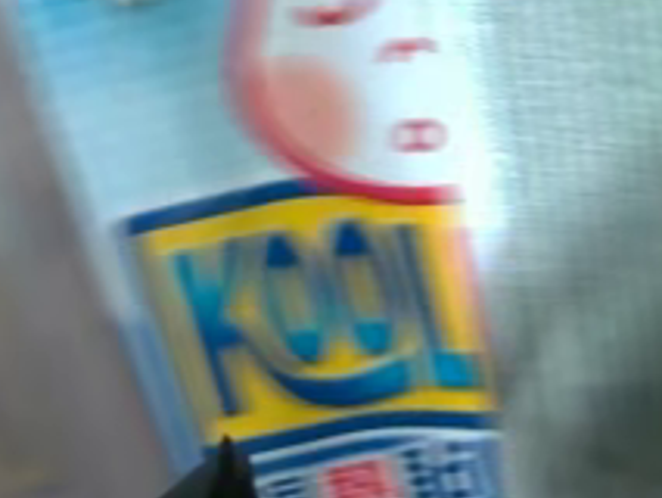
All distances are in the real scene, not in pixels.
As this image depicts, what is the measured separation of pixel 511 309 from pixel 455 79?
0.029m

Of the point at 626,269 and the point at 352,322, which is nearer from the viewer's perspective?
the point at 626,269

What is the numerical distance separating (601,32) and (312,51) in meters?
0.044

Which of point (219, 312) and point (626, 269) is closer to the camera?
point (626, 269)

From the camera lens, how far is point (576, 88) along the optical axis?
113mm

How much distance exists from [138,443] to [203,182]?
0.232 feet

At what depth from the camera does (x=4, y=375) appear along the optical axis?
19.8 cm

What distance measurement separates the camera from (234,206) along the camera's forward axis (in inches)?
5.85

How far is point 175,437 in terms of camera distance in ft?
0.527

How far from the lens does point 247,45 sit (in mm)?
141

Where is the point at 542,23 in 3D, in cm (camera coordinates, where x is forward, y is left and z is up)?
(11.2, -2.4, 2.6)

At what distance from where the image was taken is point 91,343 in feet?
0.636

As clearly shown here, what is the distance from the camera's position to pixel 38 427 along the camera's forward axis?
0.201 metres

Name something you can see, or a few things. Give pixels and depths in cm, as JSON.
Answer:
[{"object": "blue box", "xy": [315, 340], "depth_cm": 15.4}, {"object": "white packet", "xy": [657, 138], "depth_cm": 11.3}]

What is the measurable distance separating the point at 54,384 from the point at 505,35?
0.392 feet

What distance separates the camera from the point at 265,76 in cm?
14.2

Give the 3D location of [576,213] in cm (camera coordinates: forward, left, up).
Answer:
(11.7, -2.9, 0.4)
